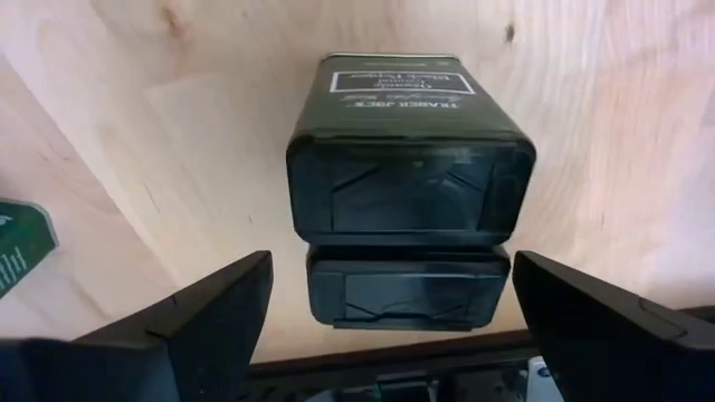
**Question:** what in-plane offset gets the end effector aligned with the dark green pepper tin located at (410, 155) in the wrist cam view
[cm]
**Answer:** 0.1 right; 3.7 up

